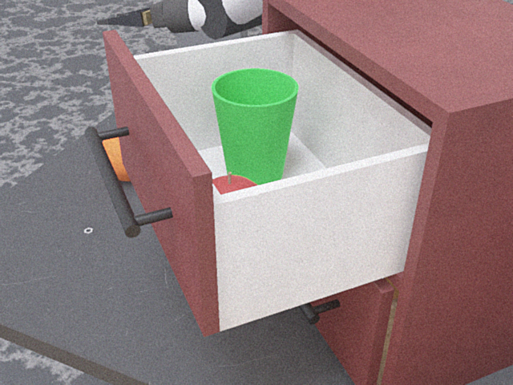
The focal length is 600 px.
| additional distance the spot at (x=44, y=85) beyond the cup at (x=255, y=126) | 2287 mm |
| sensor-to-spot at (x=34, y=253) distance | 741 mm |
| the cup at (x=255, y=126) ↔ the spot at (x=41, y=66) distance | 2736 mm |
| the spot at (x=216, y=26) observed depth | 1060 mm |
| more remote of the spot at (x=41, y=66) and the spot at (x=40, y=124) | the spot at (x=41, y=66) |
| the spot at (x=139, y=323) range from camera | 649 mm |
